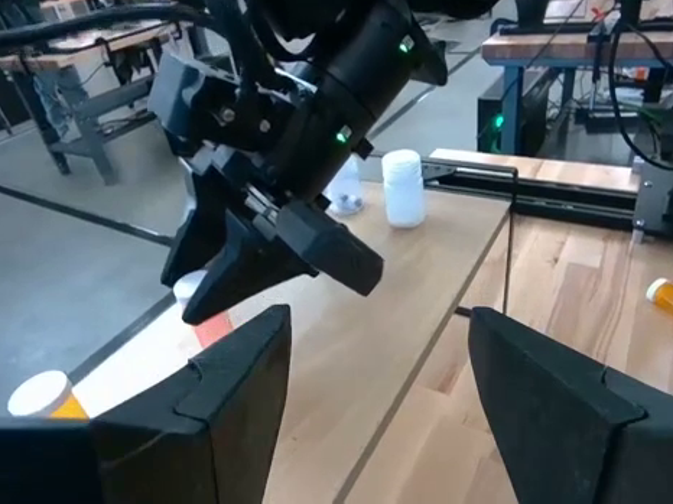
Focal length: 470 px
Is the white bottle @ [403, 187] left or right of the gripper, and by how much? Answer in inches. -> Right by 1.5 in.
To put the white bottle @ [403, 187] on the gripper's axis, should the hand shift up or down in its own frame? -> Down.
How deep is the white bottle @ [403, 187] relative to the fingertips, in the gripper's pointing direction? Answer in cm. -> 30.0 cm.
